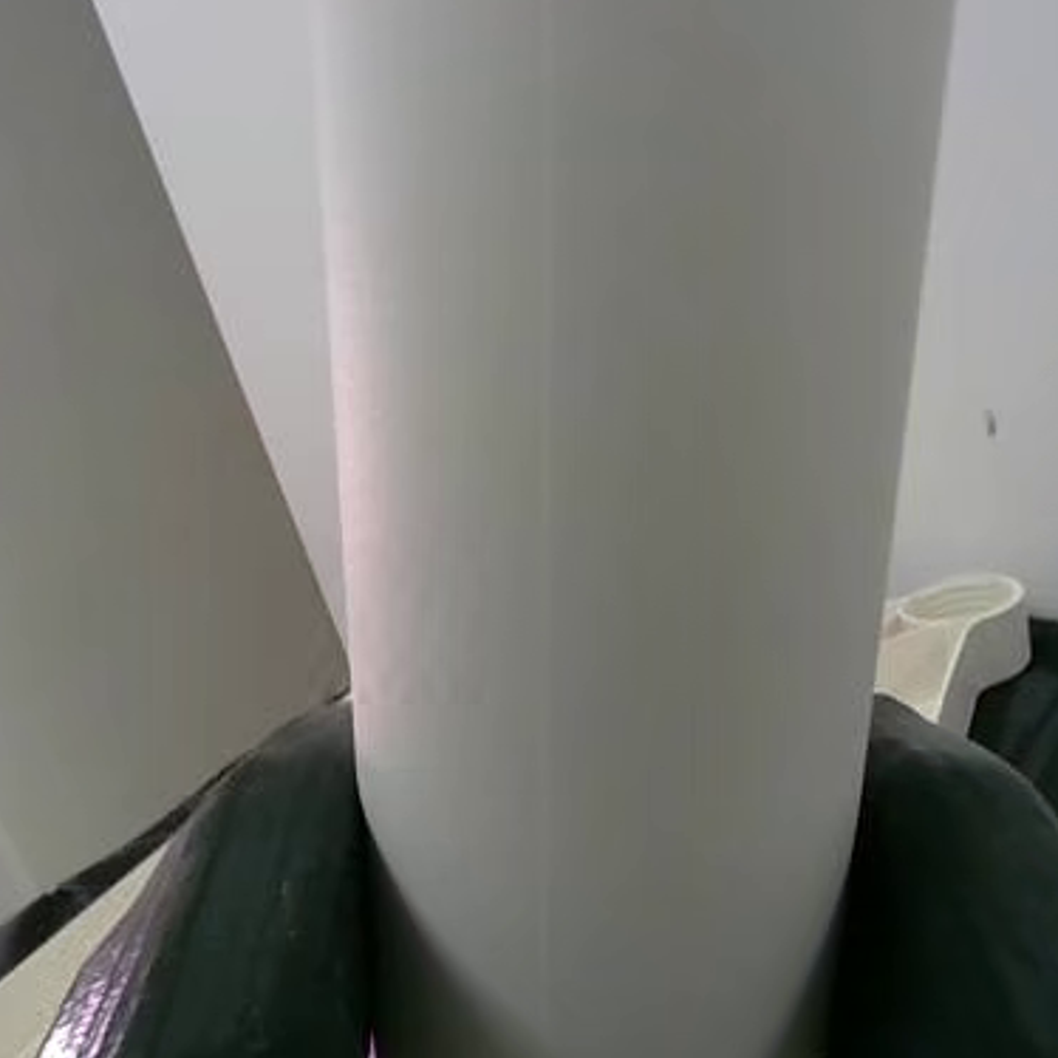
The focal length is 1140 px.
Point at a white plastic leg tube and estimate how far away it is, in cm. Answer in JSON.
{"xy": [632, 205], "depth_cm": 5.7}
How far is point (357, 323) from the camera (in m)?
0.066
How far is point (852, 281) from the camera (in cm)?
6.1
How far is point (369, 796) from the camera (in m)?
0.072
